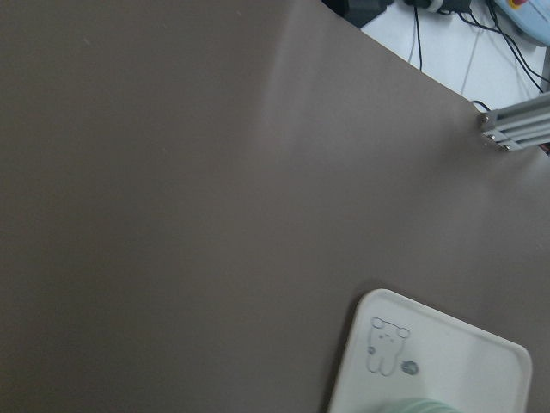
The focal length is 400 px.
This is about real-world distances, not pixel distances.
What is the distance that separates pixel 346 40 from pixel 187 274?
337 mm

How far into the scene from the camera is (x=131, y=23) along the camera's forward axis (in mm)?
398

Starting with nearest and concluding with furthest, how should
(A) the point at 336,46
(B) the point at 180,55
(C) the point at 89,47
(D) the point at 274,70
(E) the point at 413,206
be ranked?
(C) the point at 89,47 < (B) the point at 180,55 < (D) the point at 274,70 < (A) the point at 336,46 < (E) the point at 413,206

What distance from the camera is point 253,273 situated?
1.427 ft

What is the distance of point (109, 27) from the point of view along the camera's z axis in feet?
1.280

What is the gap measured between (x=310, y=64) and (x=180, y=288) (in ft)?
0.967

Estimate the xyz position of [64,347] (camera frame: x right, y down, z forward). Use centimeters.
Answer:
(-19.2, 12.6, 36.3)

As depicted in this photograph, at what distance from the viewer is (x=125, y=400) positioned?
38.0 centimetres

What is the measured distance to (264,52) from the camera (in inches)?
17.74

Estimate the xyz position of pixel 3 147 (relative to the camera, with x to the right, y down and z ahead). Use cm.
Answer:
(-24.1, -5.4, 35.3)

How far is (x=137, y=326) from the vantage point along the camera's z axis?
0.388 m

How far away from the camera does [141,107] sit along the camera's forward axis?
1.310 feet

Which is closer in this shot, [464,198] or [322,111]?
[322,111]

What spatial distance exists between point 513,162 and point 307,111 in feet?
1.125

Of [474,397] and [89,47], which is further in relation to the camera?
[474,397]

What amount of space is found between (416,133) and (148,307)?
39.1cm

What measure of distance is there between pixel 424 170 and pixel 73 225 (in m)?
0.422

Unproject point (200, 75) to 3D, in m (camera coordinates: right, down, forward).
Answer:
(-0.079, -0.141, 0.423)

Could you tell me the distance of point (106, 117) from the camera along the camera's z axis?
386 mm

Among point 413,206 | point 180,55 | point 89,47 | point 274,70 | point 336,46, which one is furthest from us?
point 413,206

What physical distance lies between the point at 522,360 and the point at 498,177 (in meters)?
0.266

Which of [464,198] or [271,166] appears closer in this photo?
[271,166]

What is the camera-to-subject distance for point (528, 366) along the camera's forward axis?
1.895 feet
